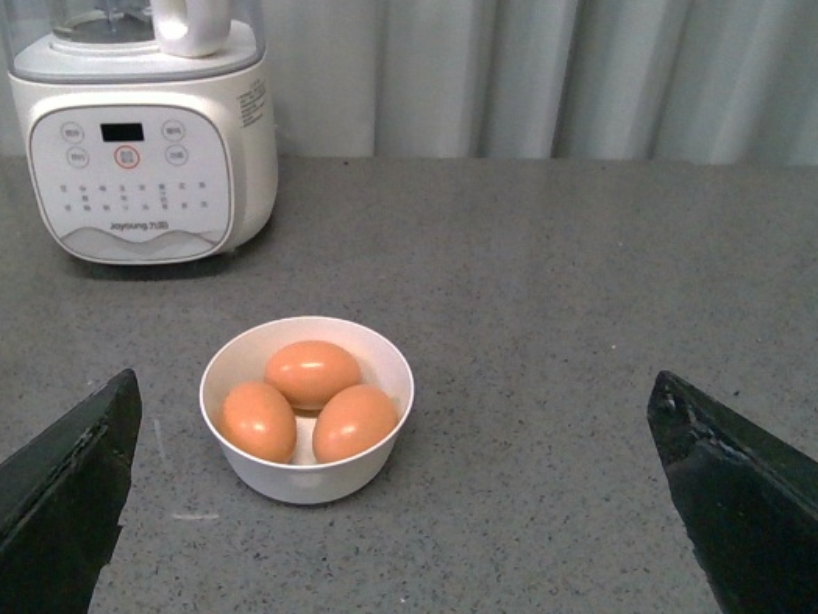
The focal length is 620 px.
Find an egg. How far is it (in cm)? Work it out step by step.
Location: (356, 417)
Edges: (313, 440), (391, 401)
Size in the image = sqrt((391 - 313)^2 + (440 - 401)^2) = 87 px
Actual size: about 4.7 cm
Distance from the camera = focal length * actual size / size in the image = 620 * 4.7 / 87 = 33.5 cm
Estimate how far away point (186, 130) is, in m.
0.453
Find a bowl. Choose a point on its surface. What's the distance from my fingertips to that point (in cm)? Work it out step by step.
Where the fingertips would meet: at (380, 386), depth: about 10.0 cm
Bowl: at (297, 481), depth: about 31.5 cm
Ahead = object depth - fingertip depth = 31.5 - 10.0 = 21.5 cm
Right of the fingertips: about -2.5 cm
Down from the fingertips: about 9.7 cm
Straight-line distance = sqrt(ahead^2 + right^2 + down^2) = sqrt(21.5^2 + (-2.5)^2 + 9.7^2) = 23.7 cm
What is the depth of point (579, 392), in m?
0.405
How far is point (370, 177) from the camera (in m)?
0.704
